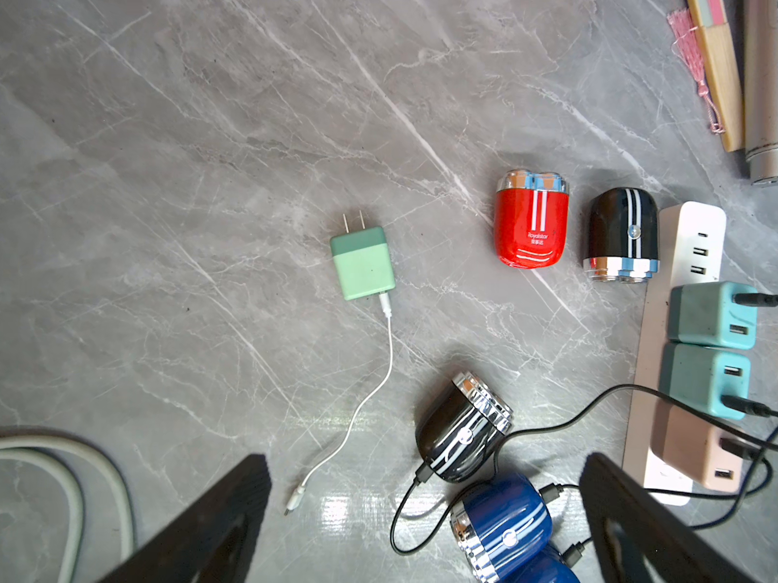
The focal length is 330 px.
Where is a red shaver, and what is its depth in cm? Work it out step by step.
Pixel: (530, 227)
Edge pixels: (495, 216), (567, 223)
Size in pixels = √((567 - 495)² + (223 - 216)²) = 72 px
Real size ≈ 5.4 cm
Distance = focal length · real size / size in pixels = 330 · 5.4 / 72 = 24.8 cm
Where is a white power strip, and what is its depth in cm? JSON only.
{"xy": [692, 223], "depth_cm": 26.2}
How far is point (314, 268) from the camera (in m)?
0.264
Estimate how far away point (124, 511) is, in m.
0.243
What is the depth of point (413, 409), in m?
0.266
